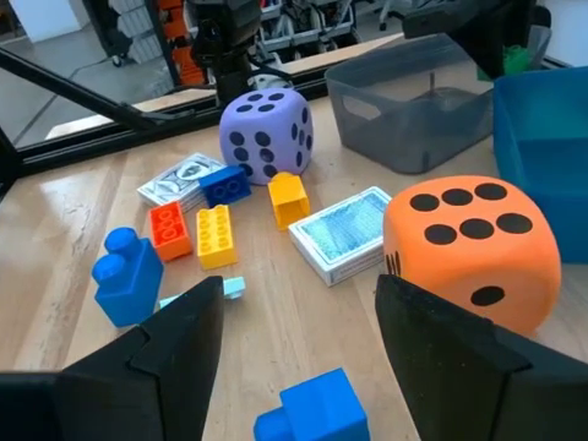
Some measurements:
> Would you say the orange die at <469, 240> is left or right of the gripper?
That's right.
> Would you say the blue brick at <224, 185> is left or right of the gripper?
That's left.
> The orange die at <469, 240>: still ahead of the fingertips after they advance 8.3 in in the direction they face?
no
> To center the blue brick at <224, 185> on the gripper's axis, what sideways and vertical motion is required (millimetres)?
Shift 49 mm left and 54 mm down.
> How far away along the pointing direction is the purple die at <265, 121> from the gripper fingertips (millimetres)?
298 mm from the fingertips.
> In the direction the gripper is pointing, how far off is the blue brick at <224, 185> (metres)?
Roughly 0.306 m ahead of the tips.
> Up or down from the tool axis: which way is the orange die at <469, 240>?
You'd move down.
